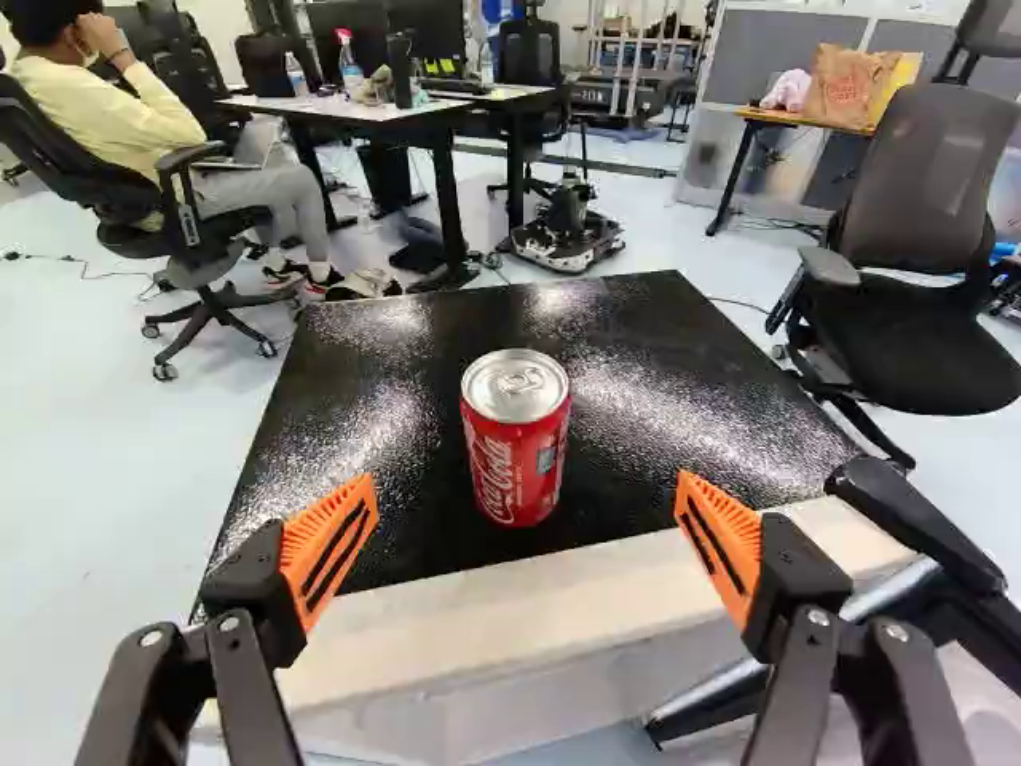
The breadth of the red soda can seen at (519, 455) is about 5 centimetres.
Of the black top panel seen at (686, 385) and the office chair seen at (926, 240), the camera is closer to the black top panel.
